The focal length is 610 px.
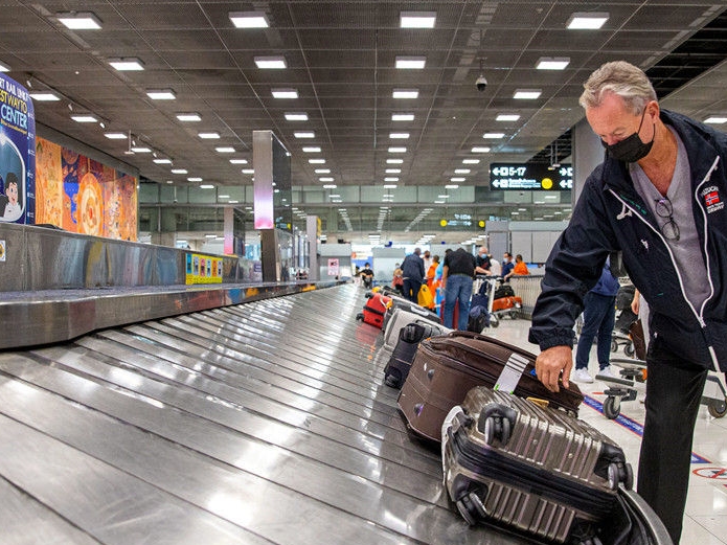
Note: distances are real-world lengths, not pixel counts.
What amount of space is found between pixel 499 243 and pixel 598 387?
14.0 metres

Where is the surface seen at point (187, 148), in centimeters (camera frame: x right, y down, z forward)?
(-465, -330, 1655)

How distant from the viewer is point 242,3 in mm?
7822

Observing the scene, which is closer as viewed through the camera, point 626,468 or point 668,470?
point 626,468

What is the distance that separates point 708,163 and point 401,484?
1219mm

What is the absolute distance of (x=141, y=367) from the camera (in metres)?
1.80

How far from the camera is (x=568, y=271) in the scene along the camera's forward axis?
5.93ft

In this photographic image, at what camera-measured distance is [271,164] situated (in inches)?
334

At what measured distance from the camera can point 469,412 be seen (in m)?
1.50

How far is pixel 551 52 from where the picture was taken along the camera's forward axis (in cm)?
926

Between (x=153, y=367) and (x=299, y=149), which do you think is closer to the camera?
(x=153, y=367)

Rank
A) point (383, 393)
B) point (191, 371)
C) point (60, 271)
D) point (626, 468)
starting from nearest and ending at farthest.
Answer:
point (626, 468) → point (191, 371) → point (383, 393) → point (60, 271)

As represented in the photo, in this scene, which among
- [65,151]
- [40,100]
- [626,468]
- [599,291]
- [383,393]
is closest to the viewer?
[626,468]

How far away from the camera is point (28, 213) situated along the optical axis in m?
3.29

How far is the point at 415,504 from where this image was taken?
1.34 metres

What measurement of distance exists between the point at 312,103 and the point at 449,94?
8.86 ft

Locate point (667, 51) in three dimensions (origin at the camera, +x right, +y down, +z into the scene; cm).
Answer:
(464, -336, 905)

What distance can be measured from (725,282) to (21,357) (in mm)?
1887

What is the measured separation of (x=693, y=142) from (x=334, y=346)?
249cm

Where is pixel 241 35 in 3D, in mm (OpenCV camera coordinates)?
(-1721, -3364, 8817)

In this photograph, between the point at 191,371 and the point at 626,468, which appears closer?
the point at 626,468

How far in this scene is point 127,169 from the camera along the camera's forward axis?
1930cm

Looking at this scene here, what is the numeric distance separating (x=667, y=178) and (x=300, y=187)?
22579mm
